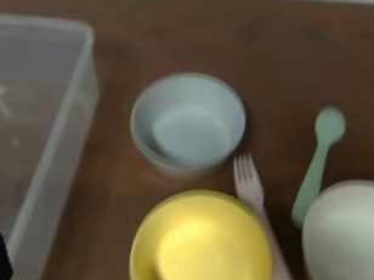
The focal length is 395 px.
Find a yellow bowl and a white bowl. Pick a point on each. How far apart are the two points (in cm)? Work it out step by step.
Yellow bowl: pixel (200, 262), depth ≈ 36.4 cm
White bowl: pixel (371, 251), depth ≈ 36.7 cm
Offset across the image ≈ 16.0 cm
Depth offset = 36.7 - 36.4 = 0.3 cm
Distance = √(offset across the image² + depth offset²) = √(16.0² + 0.3²) = 16.0 cm
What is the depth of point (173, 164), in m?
0.402
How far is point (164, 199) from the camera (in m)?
0.403
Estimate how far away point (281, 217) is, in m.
0.391
